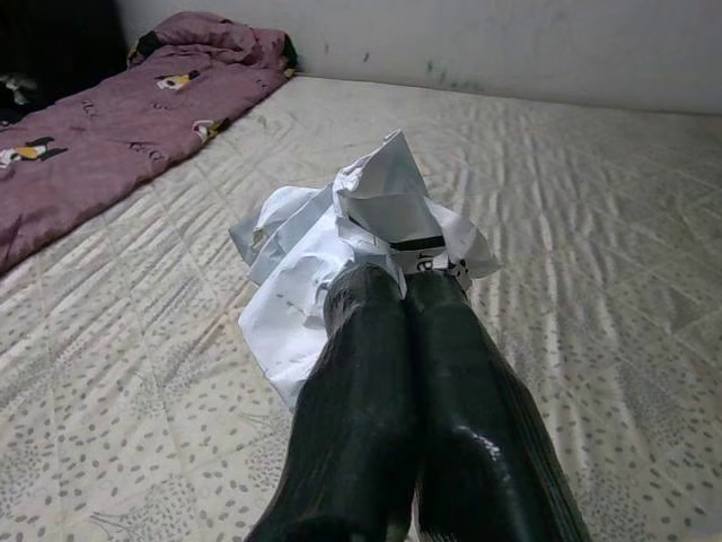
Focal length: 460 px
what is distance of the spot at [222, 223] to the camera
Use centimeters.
About 75.4 cm from the camera.
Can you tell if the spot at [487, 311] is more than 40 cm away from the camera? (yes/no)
Yes
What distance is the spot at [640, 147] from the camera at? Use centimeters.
About 102.7 cm from the camera.
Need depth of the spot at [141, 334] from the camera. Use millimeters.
Depth: 561 mm.
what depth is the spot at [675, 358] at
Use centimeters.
The depth is 55.5 cm.
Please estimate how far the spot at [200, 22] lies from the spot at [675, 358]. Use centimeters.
I get 141.3 cm.
